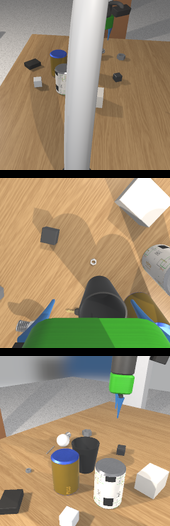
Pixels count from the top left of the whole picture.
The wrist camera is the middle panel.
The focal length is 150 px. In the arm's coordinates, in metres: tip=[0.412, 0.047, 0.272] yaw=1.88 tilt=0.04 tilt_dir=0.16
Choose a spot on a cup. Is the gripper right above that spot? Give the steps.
Cup: at (101, 301)
Spot straight below the gripper: (91, 252)
Gap right in the picture ≈ 0.026 m
Gap up in the picture ≈ -0.116 m
Picture right, in the arm's axes = (cos(yaw), sin(yaw)) = (cos(1.88), sin(1.88)) = (-0.304, 0.953)
Picture up, in the arm's axes = (-sin(yaw), cos(yaw)) = (-0.953, -0.304)
Move = gap right × picture right + gap up × picture up = 0.026 × (-0.304, 0.953) + (-0.116) × (-0.953, -0.304) = (0.103, 0.060) m
Target = tip + move = (0.412, 0.047) + (0.103, 0.060) = (0.515, 0.107) m
Distance to move = √(0.103² + 0.060²) = 0.119 m
Lined up (within 0.02 m)? 0.119 ≥ 0.02, so no
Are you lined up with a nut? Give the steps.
Nut: at (94, 263)
Spot straight below the gripper: (91, 252)
Gap right in the picture ≈ 0.008 m
Gap up in the picture ≈ -0.026 m
Picture right, in the arm's axes = (cos(yaw), sin(yaw)) = (cos(1.88), sin(1.88)) = (-0.304, 0.953)
Picture up, in the arm's axes = (-sin(yaw), cos(yaw)) = (-0.953, -0.304)
Move = gap right × picture right + gap up × picture up = 0.008 × (-0.304, 0.953) + (-0.026) × (-0.953, -0.304) = (0.022, 0.016) m
Target = tip + move = (0.412, 0.047) + (0.022, 0.016) = (0.434, 0.063) m
Distance to move = √(0.022² + 0.016²) = 0.027 m
Lined up (within 0.02 m)? 0.027 ≥ 0.02, so no
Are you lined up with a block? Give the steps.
Block: at (50, 235)
Spot straight below the gripper: (91, 252)
Gap right in the picture ≈ -0.083 m
Gap up in the picture ≈ 0.043 m
Picture right, in the arm's axes = (cos(yaw), sin(yaw)) = (cos(1.88), sin(1.88)) = (-0.304, 0.953)
Picture up, in the arm's axes = (-sin(yaw), cos(yaw)) = (-0.953, -0.304)
Move = gap right × picture right + gap up × picture up = -0.083 × (-0.304, 0.953) + 0.043 × (-0.953, -0.304) = (-0.016, -0.092) m
Target = tip + move = (0.412, 0.047) + (-0.016, -0.092) = (0.396, -0.045) m
Distance to move = √((-0.016)² + (-0.092)²) = 0.093 m
Lined up (within 0.02 m)? 0.093 ≥ 0.02, so no
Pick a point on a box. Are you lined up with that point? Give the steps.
Box: at (143, 200)
Spot straight below the gripper: (91, 252)
Gap right in the picture ≈ 0.090 m
Gap up in the picture ≈ 0.108 m
Picture right, in the arm's axes = (cos(yaw), sin(yaw)) = (cos(1.88), sin(1.88)) = (-0.304, 0.953)
Picture up, in the arm's axes = (-sin(yaw), cos(yaw)) = (-0.953, -0.304)
Move = gap right × picture right + gap up × picture up = 0.090 × (-0.304, 0.953) + 0.108 × (-0.953, -0.304) = (-0.130, 0.053) m
Target = tip + move = (0.412, 0.047) + (-0.130, 0.053) = (0.282, 0.100) m
Distance to move = √((-0.130)² + 0.053²) = 0.140 m
Lined up (within 0.02 m)? 0.140 ≥ 0.02, so no
